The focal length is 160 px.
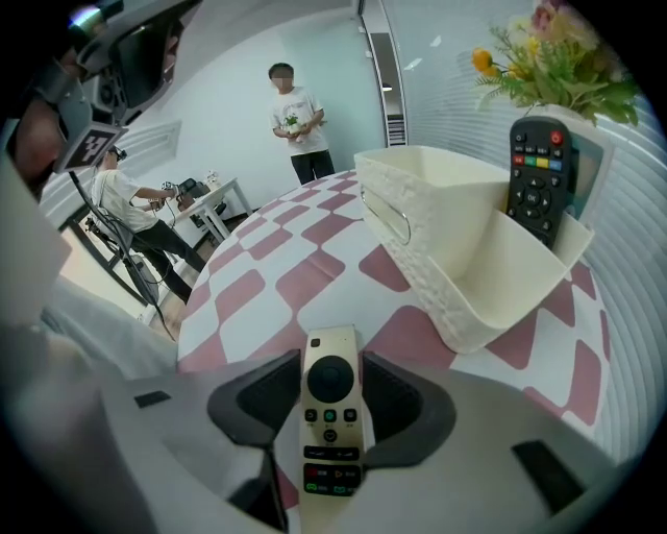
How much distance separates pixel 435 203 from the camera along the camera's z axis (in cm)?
8.1

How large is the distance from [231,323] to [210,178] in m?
1.78

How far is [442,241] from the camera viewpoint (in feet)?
0.33

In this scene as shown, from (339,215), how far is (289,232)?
103 mm

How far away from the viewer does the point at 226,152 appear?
5.535 ft

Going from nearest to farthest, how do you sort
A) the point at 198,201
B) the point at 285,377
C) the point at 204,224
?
the point at 285,377 → the point at 198,201 → the point at 204,224

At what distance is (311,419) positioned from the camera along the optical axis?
8.6cm

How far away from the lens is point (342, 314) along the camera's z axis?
154mm

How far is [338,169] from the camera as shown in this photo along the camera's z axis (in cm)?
189.0

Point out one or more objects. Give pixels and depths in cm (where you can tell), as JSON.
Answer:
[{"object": "storage box", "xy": [459, 272], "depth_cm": 13.4}, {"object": "glossier black dial", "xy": [331, 377]}, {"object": "matt pink-and-white checked cloth", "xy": [280, 250], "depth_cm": 25.7}, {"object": "cream remote", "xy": [331, 417]}, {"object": "black remote", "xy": [537, 176]}]

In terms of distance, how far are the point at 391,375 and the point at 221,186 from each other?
1836mm

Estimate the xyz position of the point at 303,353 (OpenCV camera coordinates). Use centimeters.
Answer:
(-2.7, 7.4, 13.5)

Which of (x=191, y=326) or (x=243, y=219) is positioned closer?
(x=191, y=326)

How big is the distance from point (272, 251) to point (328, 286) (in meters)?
0.14

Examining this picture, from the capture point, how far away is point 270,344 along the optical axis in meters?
0.15

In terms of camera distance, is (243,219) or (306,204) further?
(243,219)

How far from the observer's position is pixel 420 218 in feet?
0.33

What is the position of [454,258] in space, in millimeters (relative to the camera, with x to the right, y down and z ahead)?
(105, -13, 116)
